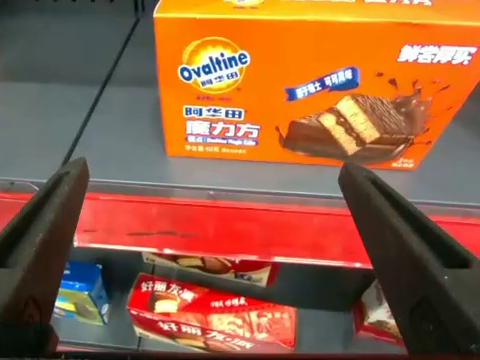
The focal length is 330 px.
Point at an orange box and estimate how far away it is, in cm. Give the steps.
Pixel: (307, 81)
Opposite edges: (159, 85), (475, 85)
Span in pixels = 475 − 159 = 316 px
Real span ≈ 17.4 cm
Distance from the camera = focal length × real span ÷ span in pixels = 330 × 17.4 ÷ 316 = 18.2 cm
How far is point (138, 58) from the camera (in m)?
0.343
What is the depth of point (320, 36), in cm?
16.7
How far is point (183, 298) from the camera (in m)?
0.482
